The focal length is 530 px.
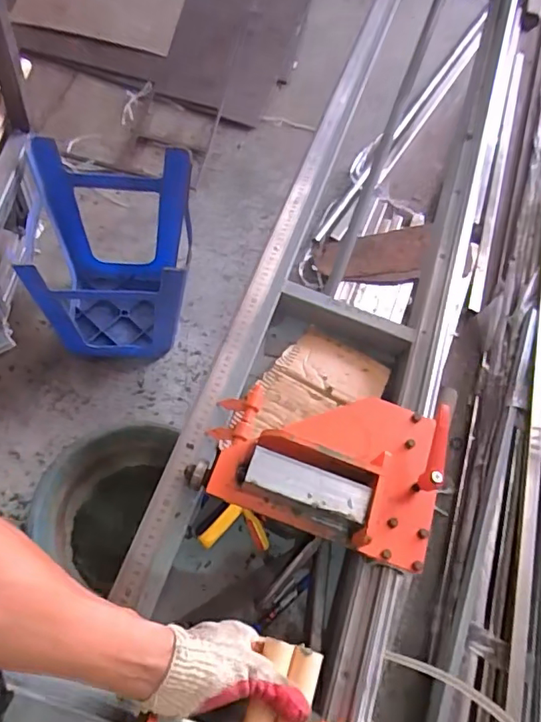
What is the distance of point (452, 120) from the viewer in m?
1.972

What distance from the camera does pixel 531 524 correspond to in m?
1.225

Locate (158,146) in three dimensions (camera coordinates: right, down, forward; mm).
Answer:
(-347, -663, 1651)

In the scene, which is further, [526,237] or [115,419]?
[526,237]

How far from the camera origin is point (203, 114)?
1728mm

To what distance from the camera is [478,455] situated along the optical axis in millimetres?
1349

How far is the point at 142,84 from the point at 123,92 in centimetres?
6.8

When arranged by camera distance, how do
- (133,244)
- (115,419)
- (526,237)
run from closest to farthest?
1. (115,419)
2. (133,244)
3. (526,237)

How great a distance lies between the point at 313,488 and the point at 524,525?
35.83 inches

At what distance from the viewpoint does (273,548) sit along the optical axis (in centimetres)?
64.4

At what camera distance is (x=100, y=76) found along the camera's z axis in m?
1.718

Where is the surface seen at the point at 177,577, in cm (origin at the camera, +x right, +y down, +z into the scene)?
(-10.9, 25.5, 62.0)

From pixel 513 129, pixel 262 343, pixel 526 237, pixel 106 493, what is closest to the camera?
pixel 262 343

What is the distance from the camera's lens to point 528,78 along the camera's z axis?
2063 mm

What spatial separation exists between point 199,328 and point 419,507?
3.103 feet

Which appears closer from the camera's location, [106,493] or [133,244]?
[106,493]

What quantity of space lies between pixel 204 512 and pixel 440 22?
7.134 feet

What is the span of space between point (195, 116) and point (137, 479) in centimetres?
118.2

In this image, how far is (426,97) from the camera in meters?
2.087

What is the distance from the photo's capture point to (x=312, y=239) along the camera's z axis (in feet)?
5.323

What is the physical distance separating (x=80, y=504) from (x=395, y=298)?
1023 millimetres

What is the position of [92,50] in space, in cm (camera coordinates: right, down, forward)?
(-56.9, -98.7, 170.4)

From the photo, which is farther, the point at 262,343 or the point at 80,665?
the point at 262,343
